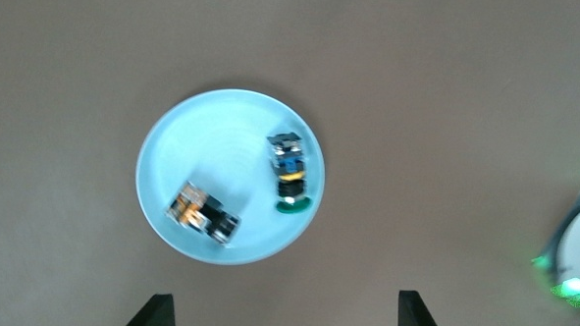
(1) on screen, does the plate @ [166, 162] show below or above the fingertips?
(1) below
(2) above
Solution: (2) above
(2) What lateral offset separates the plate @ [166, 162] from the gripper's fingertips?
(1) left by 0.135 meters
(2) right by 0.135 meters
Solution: (1) left by 0.135 meters
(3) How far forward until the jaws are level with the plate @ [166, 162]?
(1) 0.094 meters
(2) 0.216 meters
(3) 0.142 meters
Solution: (2) 0.216 meters
